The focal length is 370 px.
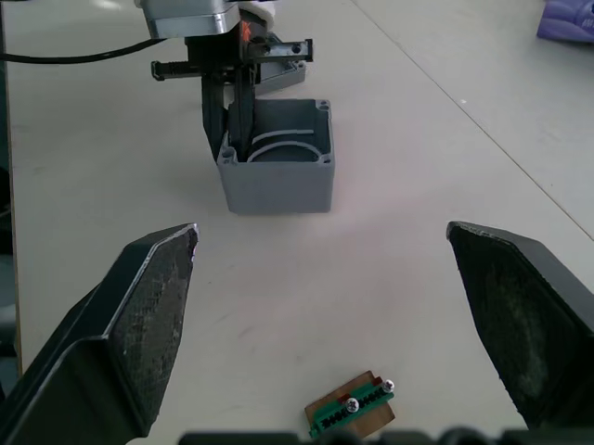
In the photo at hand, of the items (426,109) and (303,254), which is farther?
(426,109)

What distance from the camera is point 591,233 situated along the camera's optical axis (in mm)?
278

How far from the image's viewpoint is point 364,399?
0.19 meters

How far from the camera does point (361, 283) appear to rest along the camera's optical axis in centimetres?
24.7

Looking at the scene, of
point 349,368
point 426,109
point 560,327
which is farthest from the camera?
point 426,109

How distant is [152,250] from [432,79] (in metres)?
0.40

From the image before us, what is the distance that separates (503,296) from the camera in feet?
0.25

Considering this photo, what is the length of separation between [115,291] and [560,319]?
7.8 cm

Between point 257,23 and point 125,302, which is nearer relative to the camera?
point 125,302

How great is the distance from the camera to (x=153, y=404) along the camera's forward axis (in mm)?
72

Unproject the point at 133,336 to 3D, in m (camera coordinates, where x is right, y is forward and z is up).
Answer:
(-0.030, 0.065, -0.021)

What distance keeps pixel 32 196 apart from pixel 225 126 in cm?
18.5

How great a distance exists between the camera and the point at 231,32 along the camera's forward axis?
0.696 feet

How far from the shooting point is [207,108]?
0.23 meters

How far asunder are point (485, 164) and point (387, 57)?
0.18 m

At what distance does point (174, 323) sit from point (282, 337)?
15.3 cm

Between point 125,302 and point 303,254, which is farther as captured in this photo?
point 303,254

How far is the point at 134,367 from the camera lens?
0.214 ft

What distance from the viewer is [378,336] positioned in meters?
0.23

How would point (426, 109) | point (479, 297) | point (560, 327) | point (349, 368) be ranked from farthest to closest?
point (426, 109) > point (349, 368) > point (479, 297) > point (560, 327)

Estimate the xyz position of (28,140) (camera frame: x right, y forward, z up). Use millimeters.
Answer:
(-248, 331, 75)

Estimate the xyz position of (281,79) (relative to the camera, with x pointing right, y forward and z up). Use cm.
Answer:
(-1.6, 37.5, 14.7)

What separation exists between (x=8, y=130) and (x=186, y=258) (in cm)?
36.3
